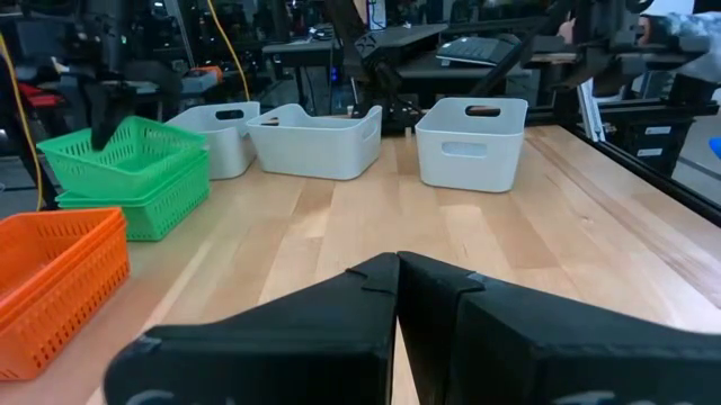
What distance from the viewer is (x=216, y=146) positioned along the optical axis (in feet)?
1.814

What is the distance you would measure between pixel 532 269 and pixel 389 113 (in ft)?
1.501

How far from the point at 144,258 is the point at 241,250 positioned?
0.365 ft

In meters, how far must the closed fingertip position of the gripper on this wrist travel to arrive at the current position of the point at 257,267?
0.300

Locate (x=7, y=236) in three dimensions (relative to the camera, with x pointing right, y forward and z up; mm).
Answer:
(-358, 363, -32)

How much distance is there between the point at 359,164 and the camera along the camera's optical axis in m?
0.556

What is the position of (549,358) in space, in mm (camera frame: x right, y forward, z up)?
(18, 35, -15)

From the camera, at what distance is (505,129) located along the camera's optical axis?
58.8cm

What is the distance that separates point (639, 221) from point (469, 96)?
0.376m

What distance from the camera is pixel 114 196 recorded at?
413 millimetres

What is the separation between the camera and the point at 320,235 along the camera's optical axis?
1.388ft

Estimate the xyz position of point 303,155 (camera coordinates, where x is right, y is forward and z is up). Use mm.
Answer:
(-92, 558, 75)

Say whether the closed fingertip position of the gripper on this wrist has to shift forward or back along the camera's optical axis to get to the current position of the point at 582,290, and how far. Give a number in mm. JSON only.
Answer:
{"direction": "forward", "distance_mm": 200}

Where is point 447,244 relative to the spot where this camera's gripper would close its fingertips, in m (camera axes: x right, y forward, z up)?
(0.079, 0.277, -0.023)

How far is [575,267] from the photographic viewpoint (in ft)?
1.105

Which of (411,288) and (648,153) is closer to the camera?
(411,288)

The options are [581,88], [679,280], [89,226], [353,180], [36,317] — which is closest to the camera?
[36,317]

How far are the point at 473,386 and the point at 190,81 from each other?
6.168 feet

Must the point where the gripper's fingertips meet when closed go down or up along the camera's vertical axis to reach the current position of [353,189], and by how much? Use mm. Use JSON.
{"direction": "up", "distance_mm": 41}

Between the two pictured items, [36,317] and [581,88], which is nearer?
[36,317]

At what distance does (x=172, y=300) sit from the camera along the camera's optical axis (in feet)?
1.124

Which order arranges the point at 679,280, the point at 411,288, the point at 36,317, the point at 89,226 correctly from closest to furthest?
the point at 411,288, the point at 36,317, the point at 679,280, the point at 89,226

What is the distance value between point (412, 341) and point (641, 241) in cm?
38.7

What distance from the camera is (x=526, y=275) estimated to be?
333 mm

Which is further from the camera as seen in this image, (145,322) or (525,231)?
(525,231)

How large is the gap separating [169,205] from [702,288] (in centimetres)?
54.5

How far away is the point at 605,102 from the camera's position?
0.696 metres
